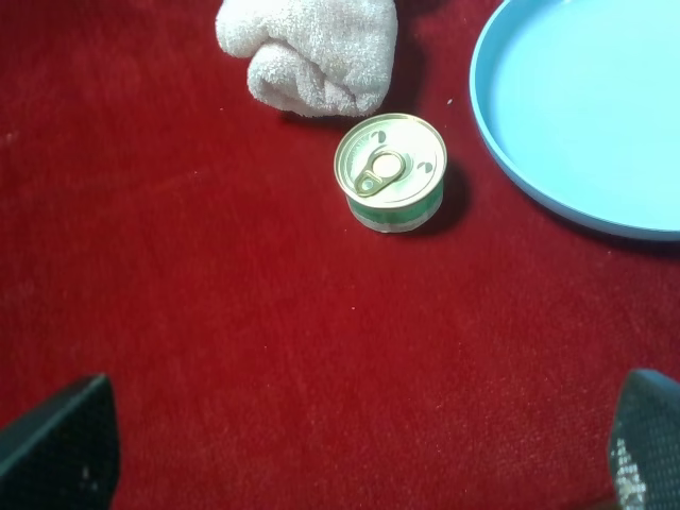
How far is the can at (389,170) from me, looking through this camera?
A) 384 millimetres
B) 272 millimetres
A
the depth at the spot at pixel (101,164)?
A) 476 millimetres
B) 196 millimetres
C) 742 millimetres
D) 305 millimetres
A
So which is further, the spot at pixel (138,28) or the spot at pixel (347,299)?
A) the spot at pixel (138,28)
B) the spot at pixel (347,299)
A
